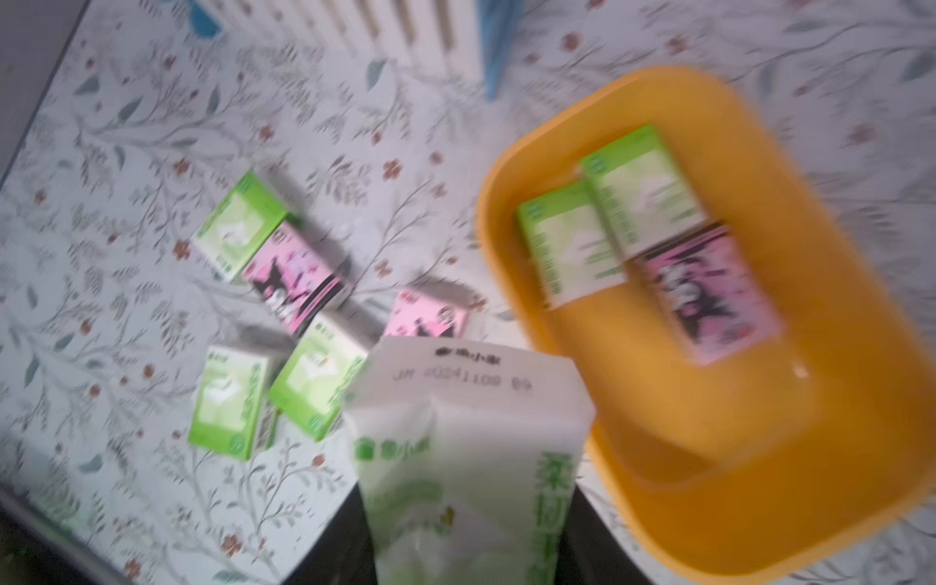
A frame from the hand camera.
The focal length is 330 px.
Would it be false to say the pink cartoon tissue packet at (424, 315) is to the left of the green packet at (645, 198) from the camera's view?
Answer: No.
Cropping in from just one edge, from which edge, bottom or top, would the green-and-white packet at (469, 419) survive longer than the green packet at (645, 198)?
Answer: Top.
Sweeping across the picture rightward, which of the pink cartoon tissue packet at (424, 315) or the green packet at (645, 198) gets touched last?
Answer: The green packet.
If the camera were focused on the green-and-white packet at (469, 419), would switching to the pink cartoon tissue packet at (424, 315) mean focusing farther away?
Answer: Yes.
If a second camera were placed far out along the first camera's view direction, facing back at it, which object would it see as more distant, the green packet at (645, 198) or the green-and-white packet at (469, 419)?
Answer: The green-and-white packet.
